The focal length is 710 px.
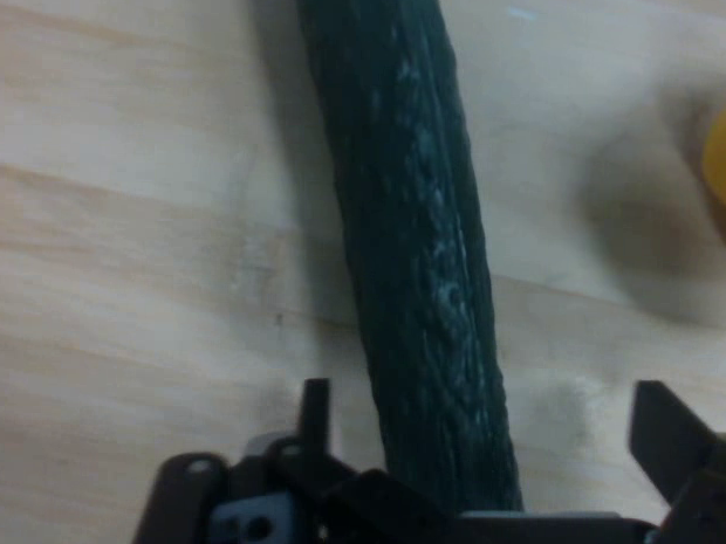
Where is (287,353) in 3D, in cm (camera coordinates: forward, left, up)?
(21.7, 2.3, -2.5)

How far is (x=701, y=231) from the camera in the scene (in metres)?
0.229

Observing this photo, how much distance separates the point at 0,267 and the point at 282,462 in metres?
0.132

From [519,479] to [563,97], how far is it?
12.1 centimetres

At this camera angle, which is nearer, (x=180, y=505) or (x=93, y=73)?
(x=180, y=505)

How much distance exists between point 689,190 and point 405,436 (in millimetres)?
124

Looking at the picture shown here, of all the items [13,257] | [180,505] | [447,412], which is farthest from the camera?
[13,257]

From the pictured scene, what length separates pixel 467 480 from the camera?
18.5 cm

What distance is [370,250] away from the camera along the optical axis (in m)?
0.193

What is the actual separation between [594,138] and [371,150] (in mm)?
82

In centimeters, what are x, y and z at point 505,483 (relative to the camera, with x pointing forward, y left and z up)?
(19.1, -3.8, -5.7)

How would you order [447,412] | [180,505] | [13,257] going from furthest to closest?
[13,257], [447,412], [180,505]

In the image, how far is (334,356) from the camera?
0.714 feet

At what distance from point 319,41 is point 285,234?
0.189 feet

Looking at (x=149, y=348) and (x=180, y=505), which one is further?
(x=149, y=348)

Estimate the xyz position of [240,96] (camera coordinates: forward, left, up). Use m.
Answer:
(0.220, 0.038, 0.055)

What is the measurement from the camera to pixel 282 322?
8.54 inches

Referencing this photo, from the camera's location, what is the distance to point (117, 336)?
213 mm

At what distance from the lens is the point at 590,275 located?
225 mm

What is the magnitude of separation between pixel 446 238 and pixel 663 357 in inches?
3.56

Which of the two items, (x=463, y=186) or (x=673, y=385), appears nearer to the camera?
(x=463, y=186)

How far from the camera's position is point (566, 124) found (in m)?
0.228

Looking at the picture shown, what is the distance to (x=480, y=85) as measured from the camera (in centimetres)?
22.6
